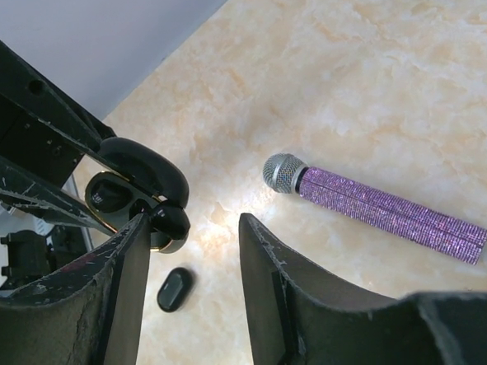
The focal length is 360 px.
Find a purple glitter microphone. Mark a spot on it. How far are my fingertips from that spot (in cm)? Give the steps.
Where the fingertips would meet: at (195, 219), depth ≈ 14.9 cm
Purple glitter microphone: at (452, 236), depth ≈ 33.4 cm
Ahead = object depth − fingertip depth = 33.4 − 14.9 = 18.5 cm
Right of the fingertips ≈ 23.9 cm
Down from the fingertips ≈ 4.3 cm
Distance = √(ahead² + right² + down²) = √(18.5² + 23.9² + 4.3²) = 30.5 cm
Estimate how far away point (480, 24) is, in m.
0.404
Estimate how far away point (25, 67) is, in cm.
17.6
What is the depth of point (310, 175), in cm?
41.7
